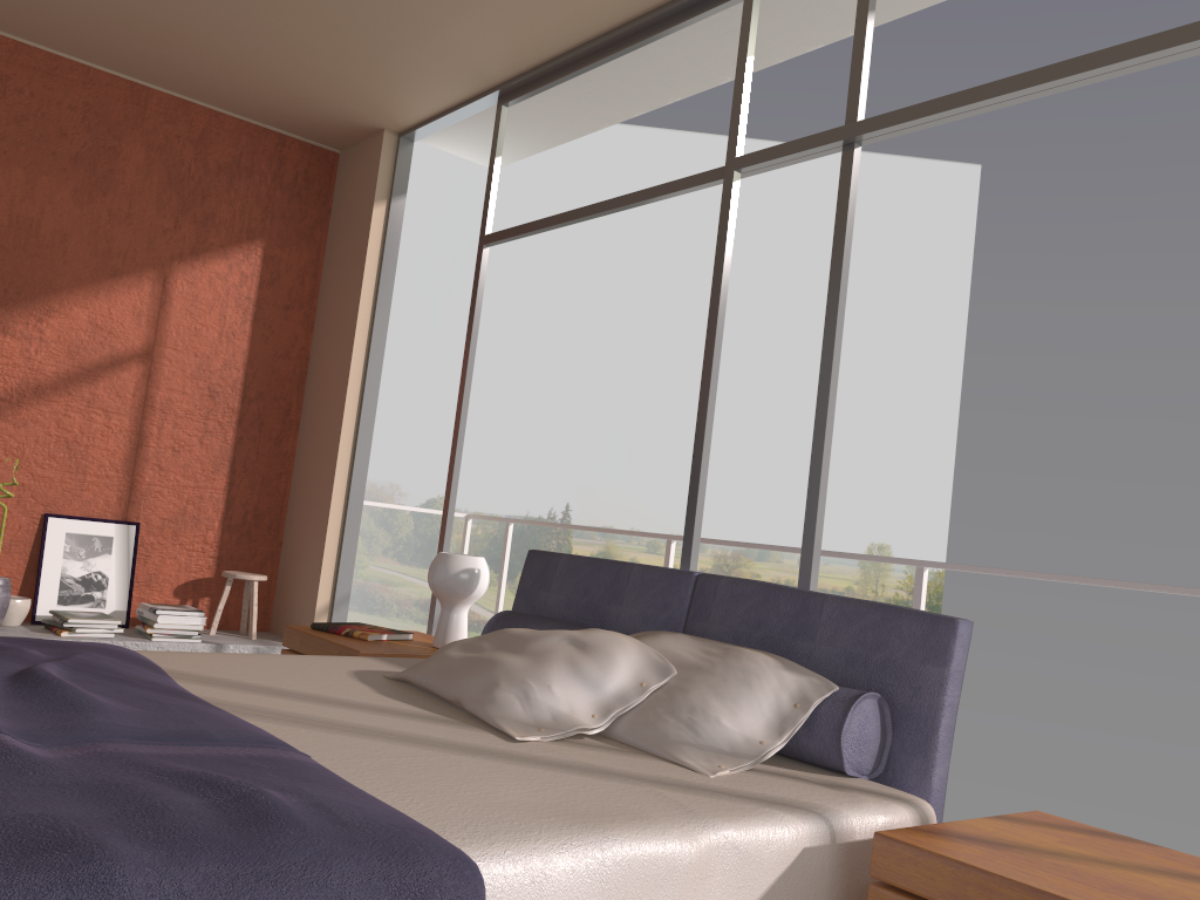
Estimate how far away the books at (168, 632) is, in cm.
530.3
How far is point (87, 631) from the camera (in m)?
5.050
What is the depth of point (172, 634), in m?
5.287
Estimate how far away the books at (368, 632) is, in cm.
385.5
